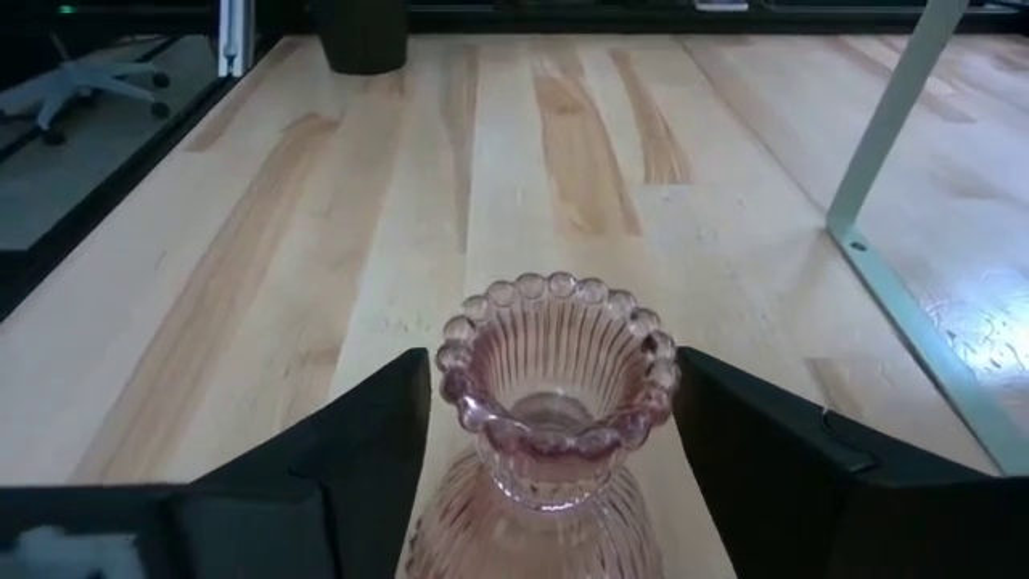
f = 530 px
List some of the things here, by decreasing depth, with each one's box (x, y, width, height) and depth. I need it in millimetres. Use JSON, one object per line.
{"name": "white office chair", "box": [0, 34, 170, 111], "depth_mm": 2326}
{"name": "black cup", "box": [312, 0, 96, 76], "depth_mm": 398}
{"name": "pale green metal bracket", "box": [826, 0, 203, 474], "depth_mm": 177}

